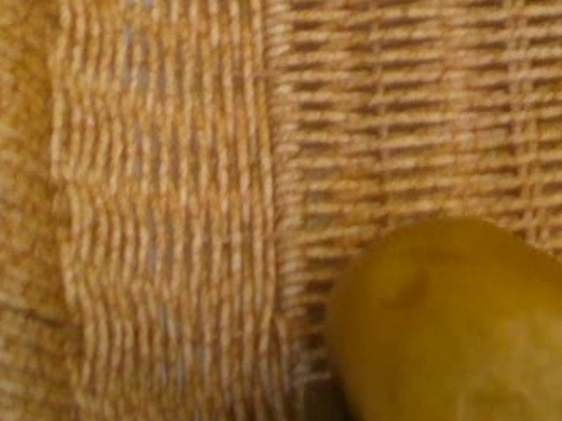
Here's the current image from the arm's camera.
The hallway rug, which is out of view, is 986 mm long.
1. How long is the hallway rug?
986 mm
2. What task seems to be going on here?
The task isn't clear from this close view, but it may involve handling the rounded object on the woven surface.
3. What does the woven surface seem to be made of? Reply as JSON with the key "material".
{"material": "wicker or a similar woven fiber"}
4. What's the distance to the wicker basket at <155, 187> from the camera position, in inches? Digits only.
8.9
5. How far are the surface at <189, 26> and the wicker basket at <155, 187> from each other, in inches? Digits only.
1.5
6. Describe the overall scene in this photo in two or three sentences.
This is a blurry close-up of a tan woven surface that looks like wicker, with strands running in different directions. A smooth, rounded, yellowish-brown object sits in the lower right corner. Part of a thicker textured edge shows along the left side.
